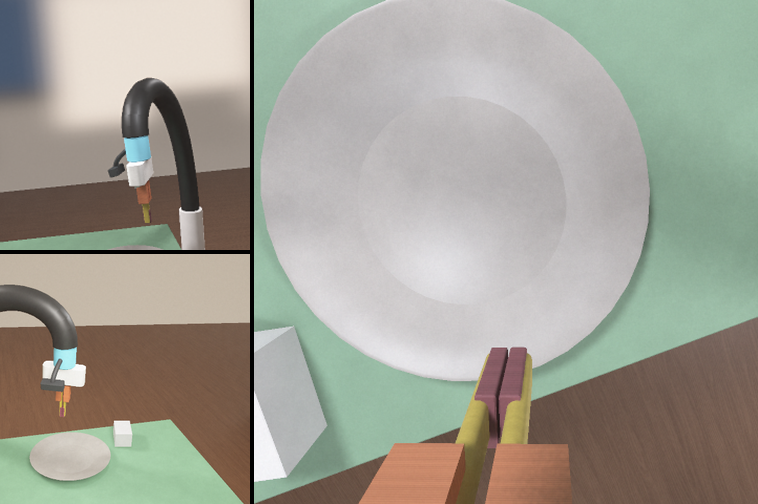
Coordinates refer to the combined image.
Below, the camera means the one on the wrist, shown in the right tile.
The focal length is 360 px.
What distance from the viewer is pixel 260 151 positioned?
0.857ft

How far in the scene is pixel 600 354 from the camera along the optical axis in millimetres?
280

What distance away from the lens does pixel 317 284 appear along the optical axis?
0.262 meters

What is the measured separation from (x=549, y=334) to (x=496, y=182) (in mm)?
116

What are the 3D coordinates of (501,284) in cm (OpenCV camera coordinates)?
(-0.3, 2.4, 26.7)

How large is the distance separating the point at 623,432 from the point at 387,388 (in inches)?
46.17

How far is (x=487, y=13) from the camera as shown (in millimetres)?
214

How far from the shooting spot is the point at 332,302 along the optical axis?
26.5 cm

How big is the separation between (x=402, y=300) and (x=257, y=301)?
4.42 inches

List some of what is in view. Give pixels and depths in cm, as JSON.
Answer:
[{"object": "plate", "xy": [453, 185], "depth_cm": 25.3}, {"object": "block", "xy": [257, 408], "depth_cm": 24.7}]

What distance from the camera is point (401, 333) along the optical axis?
0.271 m

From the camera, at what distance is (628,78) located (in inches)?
9.17

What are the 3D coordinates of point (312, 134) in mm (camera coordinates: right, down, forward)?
(-124, -75, 242)

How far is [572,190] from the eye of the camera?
24.7 centimetres

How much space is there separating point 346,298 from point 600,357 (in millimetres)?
196
